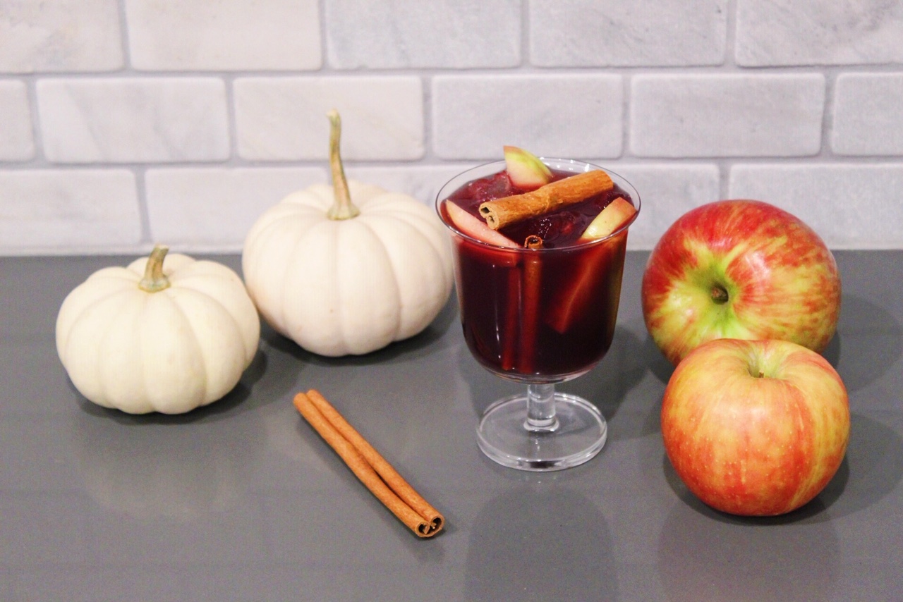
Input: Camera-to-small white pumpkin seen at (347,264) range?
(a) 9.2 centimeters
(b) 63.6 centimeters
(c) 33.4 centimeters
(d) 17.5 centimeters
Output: b
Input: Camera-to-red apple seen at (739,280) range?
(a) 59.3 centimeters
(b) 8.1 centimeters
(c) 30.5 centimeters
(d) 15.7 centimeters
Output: a
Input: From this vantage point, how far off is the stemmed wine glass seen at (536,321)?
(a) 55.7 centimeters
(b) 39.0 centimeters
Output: a
